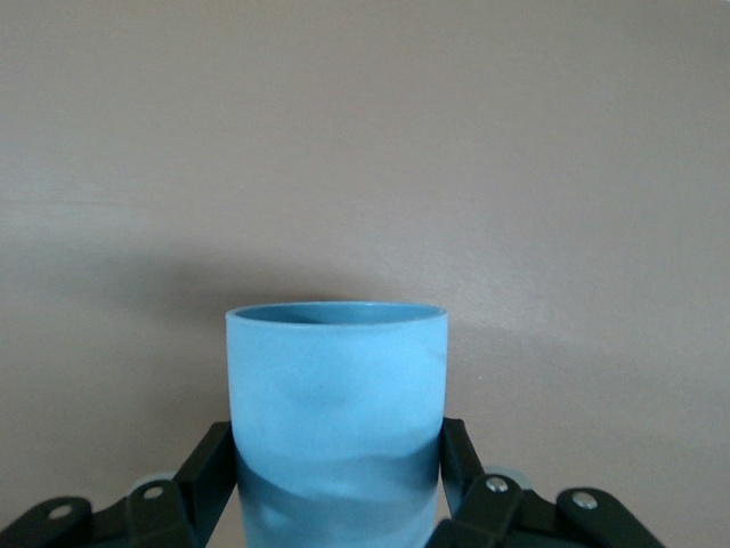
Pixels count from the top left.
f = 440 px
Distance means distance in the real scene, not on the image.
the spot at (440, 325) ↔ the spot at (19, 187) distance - 10.6 inches
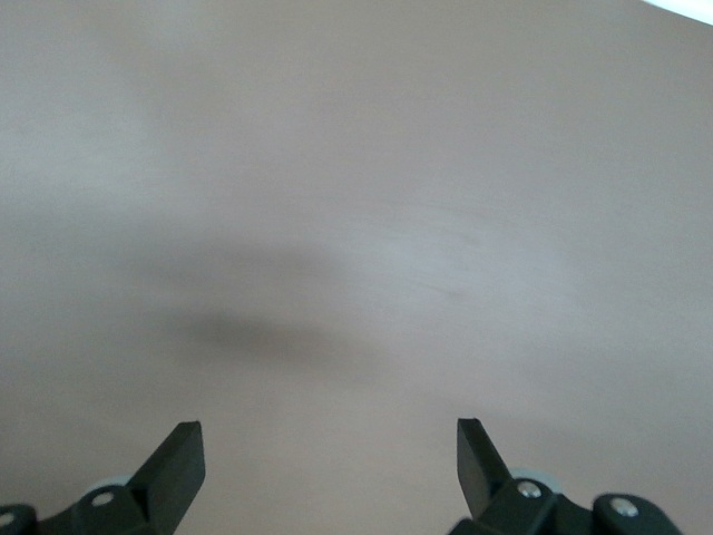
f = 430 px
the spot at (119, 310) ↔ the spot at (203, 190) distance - 4.6 inches
